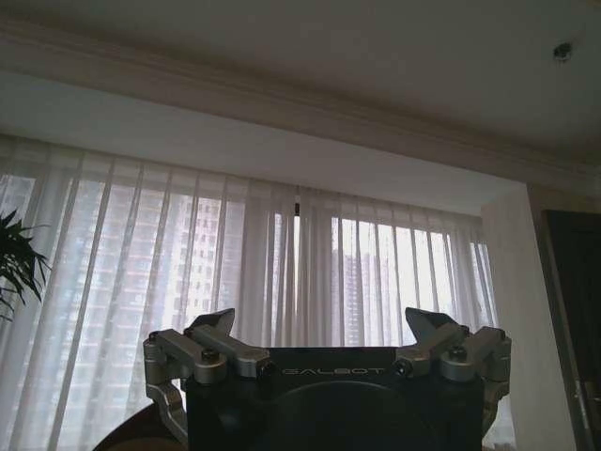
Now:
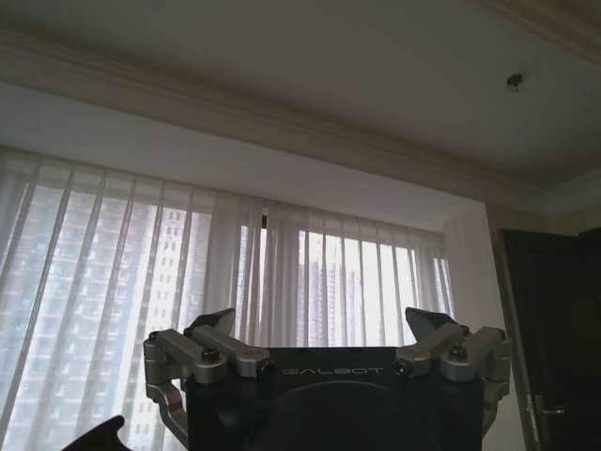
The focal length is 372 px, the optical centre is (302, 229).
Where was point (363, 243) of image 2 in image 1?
[397, 229]
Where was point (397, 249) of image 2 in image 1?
[432, 234]
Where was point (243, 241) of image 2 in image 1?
[277, 229]
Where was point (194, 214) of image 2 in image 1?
[229, 203]
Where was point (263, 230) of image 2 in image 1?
[296, 218]
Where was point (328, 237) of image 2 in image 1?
[361, 223]
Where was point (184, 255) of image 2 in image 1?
[220, 245]
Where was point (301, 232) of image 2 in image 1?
[334, 219]
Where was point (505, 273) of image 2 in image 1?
[550, 256]
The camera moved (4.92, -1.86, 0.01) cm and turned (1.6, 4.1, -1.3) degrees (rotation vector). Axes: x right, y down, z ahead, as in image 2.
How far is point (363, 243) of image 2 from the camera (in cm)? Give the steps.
Same point in image 1: (397, 229)
Lens distortion: small
With the camera's turn undone = (397, 229) rotated by (-1.6, -4.1, 1.3) degrees = (369, 241)
Parallax in x = 369 - 363 = 6 px, too small to triangulate
Estimated depth ≈ 313.7 cm
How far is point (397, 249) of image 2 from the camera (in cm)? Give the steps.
Same point in image 1: (432, 234)
Lens distortion: small
With the camera's turn undone = (432, 234) rotated by (-1.6, -4.1, 1.3) degrees = (403, 247)
Parallax in x = 403 - 397 = 6 px, too small to triangulate
Estimated depth ≈ 326.9 cm
